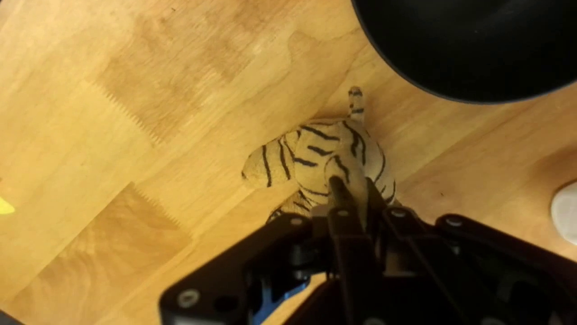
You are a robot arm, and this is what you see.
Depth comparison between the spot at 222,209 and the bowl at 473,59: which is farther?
spot at 222,209
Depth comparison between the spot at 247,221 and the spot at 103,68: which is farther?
spot at 247,221
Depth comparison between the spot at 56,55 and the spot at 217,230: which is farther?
spot at 217,230
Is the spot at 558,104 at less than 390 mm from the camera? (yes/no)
yes
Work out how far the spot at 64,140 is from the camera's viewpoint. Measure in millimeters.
275
